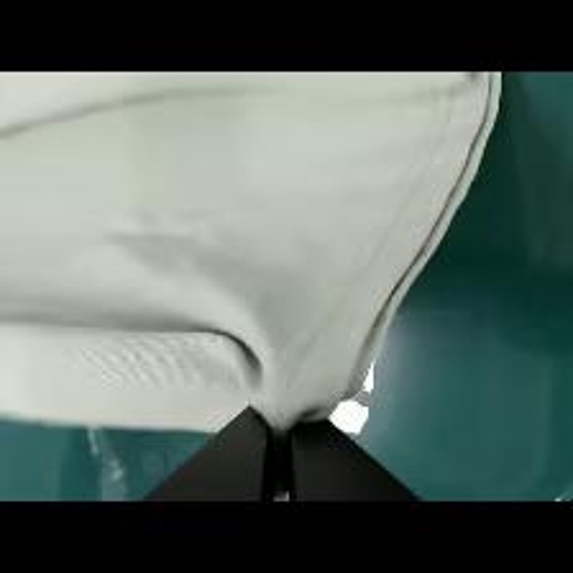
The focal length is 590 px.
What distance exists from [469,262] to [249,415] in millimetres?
147

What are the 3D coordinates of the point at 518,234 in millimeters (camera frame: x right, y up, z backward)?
(110, 35, -240)

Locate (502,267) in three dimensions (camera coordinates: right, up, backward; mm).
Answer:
(106, 21, -246)

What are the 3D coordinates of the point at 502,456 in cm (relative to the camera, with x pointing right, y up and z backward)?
(11.4, -6.2, -26.4)

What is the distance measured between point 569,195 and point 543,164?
0.01 metres

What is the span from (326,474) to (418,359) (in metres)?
0.17

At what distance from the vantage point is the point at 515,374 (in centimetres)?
25.4

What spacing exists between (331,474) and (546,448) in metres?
0.18

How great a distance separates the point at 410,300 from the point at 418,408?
52mm

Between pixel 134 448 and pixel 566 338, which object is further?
pixel 134 448

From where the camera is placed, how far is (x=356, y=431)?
296mm

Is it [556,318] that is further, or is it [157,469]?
[157,469]

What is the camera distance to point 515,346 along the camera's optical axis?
25.1 cm

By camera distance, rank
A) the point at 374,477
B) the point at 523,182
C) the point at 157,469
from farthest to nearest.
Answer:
the point at 157,469
the point at 523,182
the point at 374,477

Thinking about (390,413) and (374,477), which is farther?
(390,413)

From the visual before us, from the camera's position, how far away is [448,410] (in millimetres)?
271

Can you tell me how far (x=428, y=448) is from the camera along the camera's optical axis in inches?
11.01

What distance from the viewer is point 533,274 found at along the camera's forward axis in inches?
9.50

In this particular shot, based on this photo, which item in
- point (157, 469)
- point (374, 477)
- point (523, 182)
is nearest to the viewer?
point (374, 477)

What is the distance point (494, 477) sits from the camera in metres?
0.27

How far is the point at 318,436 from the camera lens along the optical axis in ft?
0.45

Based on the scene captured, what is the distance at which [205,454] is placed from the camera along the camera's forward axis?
127 mm
